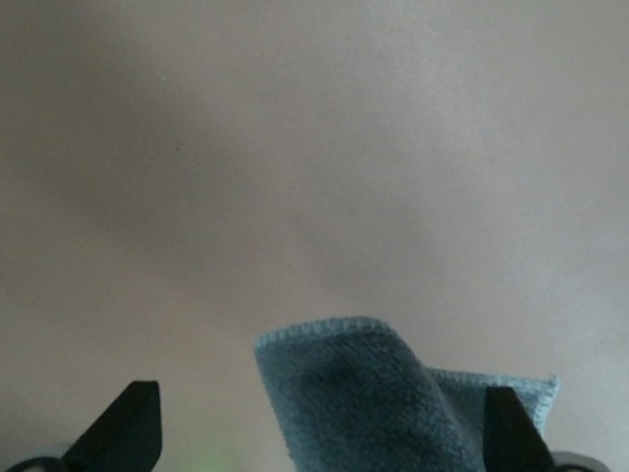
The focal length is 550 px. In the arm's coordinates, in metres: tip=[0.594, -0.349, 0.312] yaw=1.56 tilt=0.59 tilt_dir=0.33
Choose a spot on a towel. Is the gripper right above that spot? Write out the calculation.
Towel: at (374, 430)
Where the gripper would land: (304, 322)
Error right in the picture ≈ 0.016 m
Error up in the picture ≈ -0.013 m
Picture right, in the arm's axes = (cos(yaw), sin(yaw)) = (cos(1.56), sin(1.56)) = (0.011, 1.000)
Picture up, in the arm's axes = (-sin(yaw), cos(yaw)) = (-1.000, 0.011)
Move = error right × picture right + error up × picture up = 0.016 × (0.011, 1.000) + (-0.013) × (-1.000, 0.011) = (0.013, 0.016) m
New position = tip + move = (0.594, -0.349) + (0.013, 0.016) = (0.607, -0.333) m
Distance to move = √(0.013² + 0.016²) = 0.021 m
Lined up (within 0.02 m)? 0.021 ≥ 0.02, so no
